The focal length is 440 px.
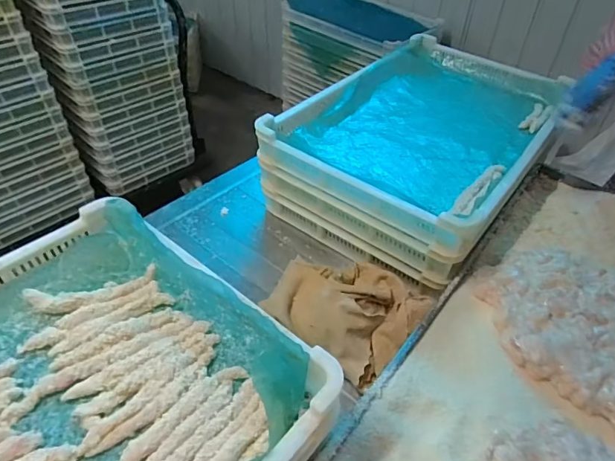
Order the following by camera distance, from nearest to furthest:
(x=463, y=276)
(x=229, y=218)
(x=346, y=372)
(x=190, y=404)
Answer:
(x=190, y=404)
(x=346, y=372)
(x=463, y=276)
(x=229, y=218)

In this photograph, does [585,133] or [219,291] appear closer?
[219,291]

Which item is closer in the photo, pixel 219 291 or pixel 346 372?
pixel 219 291

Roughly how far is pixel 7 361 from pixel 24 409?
6.1 centimetres

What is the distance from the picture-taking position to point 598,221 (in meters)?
0.723

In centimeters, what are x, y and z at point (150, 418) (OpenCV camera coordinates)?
(-14.3, 17.3, 41.9)

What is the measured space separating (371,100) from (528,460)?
694 mm

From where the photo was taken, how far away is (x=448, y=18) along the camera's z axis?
198.9 centimetres

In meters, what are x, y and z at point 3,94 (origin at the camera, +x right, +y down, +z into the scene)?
(-0.934, -0.422, 1.450)

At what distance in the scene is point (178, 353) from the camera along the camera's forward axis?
462mm

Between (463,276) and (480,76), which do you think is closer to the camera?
(463,276)

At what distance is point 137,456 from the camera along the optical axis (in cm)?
39.5

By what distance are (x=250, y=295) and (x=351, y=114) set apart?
1.337 feet

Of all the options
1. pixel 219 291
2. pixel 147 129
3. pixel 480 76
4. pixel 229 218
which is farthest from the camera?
pixel 147 129

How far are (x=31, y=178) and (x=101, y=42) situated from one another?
0.535 m

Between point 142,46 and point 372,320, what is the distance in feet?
4.941

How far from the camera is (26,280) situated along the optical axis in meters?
0.535

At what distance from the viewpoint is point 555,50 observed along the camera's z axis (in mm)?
1682

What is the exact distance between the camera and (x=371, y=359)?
578 millimetres

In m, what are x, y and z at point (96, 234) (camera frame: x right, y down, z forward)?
(-0.261, 0.005, 0.575)

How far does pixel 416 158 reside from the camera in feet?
2.497

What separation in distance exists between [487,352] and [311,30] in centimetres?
171.9

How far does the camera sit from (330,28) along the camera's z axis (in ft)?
6.155
